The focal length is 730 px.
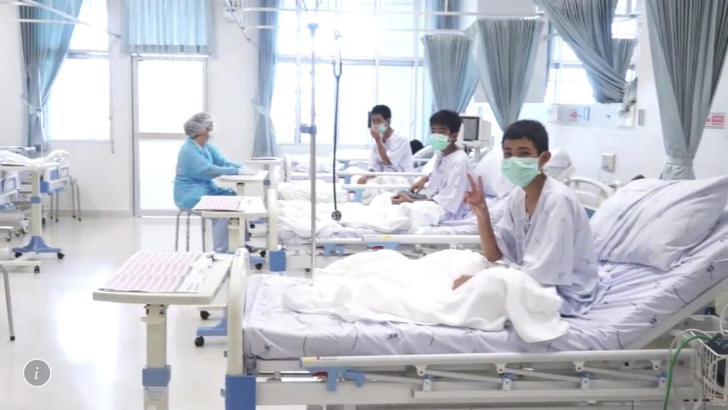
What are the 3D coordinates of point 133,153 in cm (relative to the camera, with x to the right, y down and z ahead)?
(-283, -63, 898)

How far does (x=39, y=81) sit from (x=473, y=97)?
4895 mm

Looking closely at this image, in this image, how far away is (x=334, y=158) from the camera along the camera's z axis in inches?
123

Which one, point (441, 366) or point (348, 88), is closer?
point (441, 366)

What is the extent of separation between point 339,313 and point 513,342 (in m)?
0.58

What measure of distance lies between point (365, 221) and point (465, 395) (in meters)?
2.03

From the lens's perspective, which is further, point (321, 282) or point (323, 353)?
point (321, 282)

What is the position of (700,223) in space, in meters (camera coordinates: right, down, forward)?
(1.22, 0.07, 2.67)

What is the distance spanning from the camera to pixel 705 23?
3188mm

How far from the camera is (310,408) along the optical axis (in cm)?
285

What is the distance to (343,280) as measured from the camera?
9.26ft

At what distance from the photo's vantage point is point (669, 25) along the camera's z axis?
3283 millimetres

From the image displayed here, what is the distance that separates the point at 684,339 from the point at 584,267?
1.59ft

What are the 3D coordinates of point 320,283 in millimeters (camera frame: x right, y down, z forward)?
(-168, 302, 2826)

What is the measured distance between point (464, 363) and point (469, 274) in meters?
0.59

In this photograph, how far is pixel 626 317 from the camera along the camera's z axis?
245 centimetres

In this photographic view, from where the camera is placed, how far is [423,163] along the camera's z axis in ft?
24.4

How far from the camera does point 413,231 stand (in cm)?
429

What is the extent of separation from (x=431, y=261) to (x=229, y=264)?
889mm

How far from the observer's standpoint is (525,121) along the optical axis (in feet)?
9.25

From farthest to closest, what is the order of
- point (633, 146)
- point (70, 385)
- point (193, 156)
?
1. point (193, 156)
2. point (633, 146)
3. point (70, 385)

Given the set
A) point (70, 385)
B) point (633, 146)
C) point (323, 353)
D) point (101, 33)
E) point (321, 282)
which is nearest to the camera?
point (323, 353)
